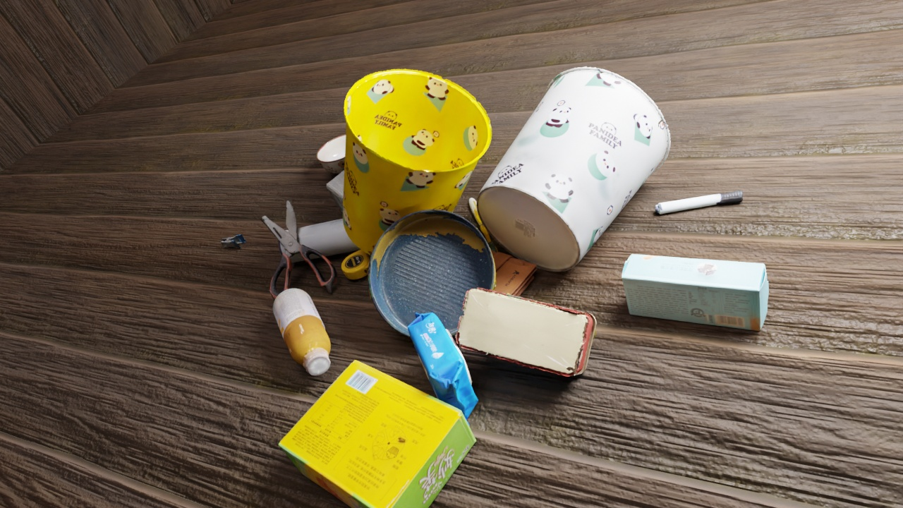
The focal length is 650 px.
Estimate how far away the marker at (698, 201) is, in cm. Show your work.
Opposite edges: (654, 209), (742, 196)
Actual size across the view ≈ 14.0 cm
Size in pixels = √((742 − 654)² + (209 − 196)²) = 89 px
Distance = focal length × actual size / size in pixels = 650 × 14.0 / 89 = 102.2 cm
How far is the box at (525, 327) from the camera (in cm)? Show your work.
Opposite edges: (460, 316), (590, 347)
Actual size across the view ≈ 17.6 cm
Size in pixels = √((590 − 460)² + (347 − 316)²) = 134 px
Distance = focal length × actual size / size in pixels = 650 × 17.6 / 134 = 85.4 cm
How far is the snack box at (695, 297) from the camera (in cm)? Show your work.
Opposite edges: (623, 286), (768, 296)
Actual size across the view ≈ 19.2 cm
Size in pixels = √((768 − 623)² + (296 − 286)²) = 145 px
Distance = focal length × actual size / size in pixels = 650 × 19.2 / 145 = 86.1 cm
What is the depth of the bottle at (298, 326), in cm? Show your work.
Opposite edges: (284, 289), (323, 374)
Actual size across the view ≈ 15.1 cm
Size in pixels = √((323 − 284)² + (374 − 289)²) = 94 px
Distance = focal length × actual size / size in pixels = 650 × 15.1 / 94 = 104.4 cm
